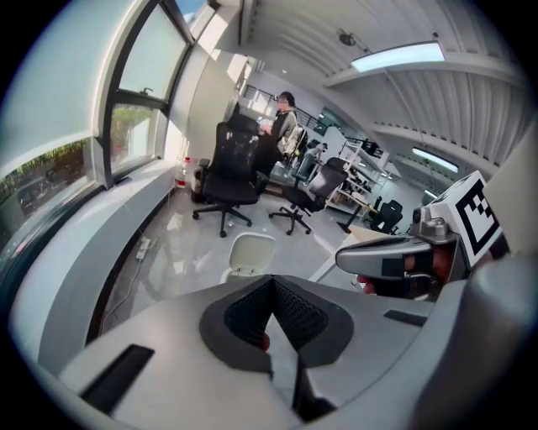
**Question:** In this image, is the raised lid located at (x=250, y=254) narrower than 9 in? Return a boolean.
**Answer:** True

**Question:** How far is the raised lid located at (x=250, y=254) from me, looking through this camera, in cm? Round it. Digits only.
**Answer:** 54

